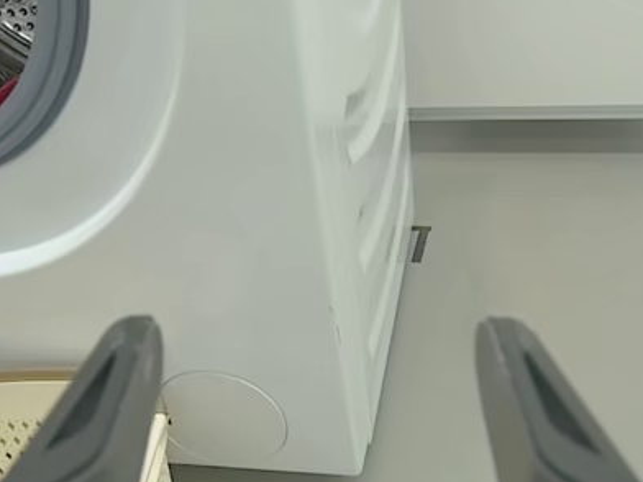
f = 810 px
What's the camera's distance to pixel (473,109) (centimeters)? Digits only.
Answer: 109.6
In terms of distance to the camera, which is greater: pixel (246,213) or pixel (525,192)?
Answer: pixel (525,192)
From the camera's point of view, is pixel (430,79) more than 200 centimeters away?
Answer: Nope.
Where along the depth axis is pixel (589,33), counting from the camera (centimeters)? Digits only.
Answer: 101.7
Determine whether pixel (420,271) is located at a distance greater than 44 centimeters from the camera.
Answer: Yep.
